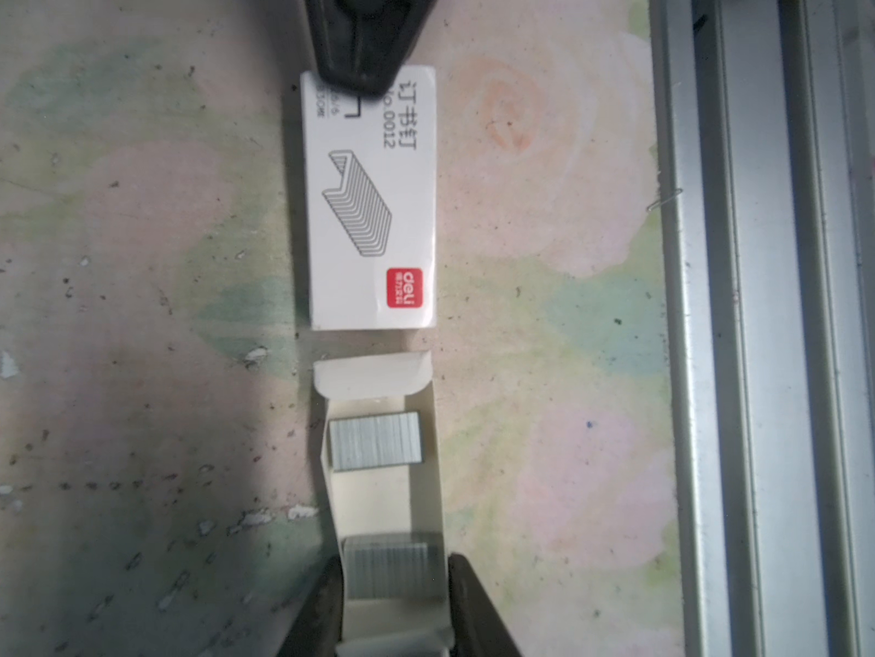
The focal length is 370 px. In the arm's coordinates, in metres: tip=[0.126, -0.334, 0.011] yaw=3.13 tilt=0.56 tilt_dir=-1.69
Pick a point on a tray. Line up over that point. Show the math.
Tray: at (371, 499)
Where the gripper would land: (390, 572)
Error right in the image ≈ -0.005 m
Error up in the image ≈ 0.018 m
Image right, in the arm's axes = (cos(yaw), sin(yaw)) = (cos(3.13), sin(3.13)) = (-1.000, 0.012)
Image up, in the arm's axes = (-sin(yaw), cos(yaw)) = (-0.012, -1.000)
Move = error right × image right + error up × image up = -0.005 × (-1.000, 0.012) + 0.018 × (-0.012, -1.000) = (0.005, -0.018) m
Goal = tip + move = (0.126, -0.334) + (0.005, -0.018) = (0.131, -0.352) m
Distance to move = √(0.005² + (-0.018)²) = 0.019 m
Already lined up (within 0.02 m)? 0.019 < 0.02, so yes
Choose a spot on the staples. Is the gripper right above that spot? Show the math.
Staples: at (373, 442)
Where the gripper would land: (390, 572)
Error right in the image ≈ -0.005 m
Error up in the image ≈ 0.031 m
Image right, in the arm's axes = (cos(yaw), sin(yaw)) = (cos(3.13), sin(3.13)) = (-1.000, 0.012)
Image up, in the arm's axes = (-sin(yaw), cos(yaw)) = (-0.012, -1.000)
Move = error right × image right + error up × image up = -0.005 × (-1.000, 0.012) + 0.031 × (-0.012, -1.000) = (0.005, -0.031) m
Goal = tip + move = (0.126, -0.334) + (0.005, -0.031) = (0.131, -0.365) m
Distance to move = √(0.005² + (-0.031)²) = 0.031 m
Lined up (within 0.02 m)? 0.031 ≥ 0.02, so no
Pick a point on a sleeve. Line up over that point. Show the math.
Sleeve: at (371, 198)
Where the gripper would land: (390, 572)
Error right in the image ≈ -0.006 m
Error up in the image ≈ 0.085 m
Image right, in the arm's axes = (cos(yaw), sin(yaw)) = (cos(3.13), sin(3.13)) = (-1.000, 0.012)
Image up, in the arm's axes = (-sin(yaw), cos(yaw)) = (-0.012, -1.000)
Move = error right × image right + error up × image up = -0.006 × (-1.000, 0.012) + 0.085 × (-0.012, -1.000) = (0.005, -0.085) m
Goal = tip + move = (0.126, -0.334) + (0.005, -0.085) = (0.131, -0.419) m
Distance to move = √(0.005² + (-0.085)²) = 0.085 m
Already lined up (within 0.02 m)? 0.085 ≥ 0.02, so no
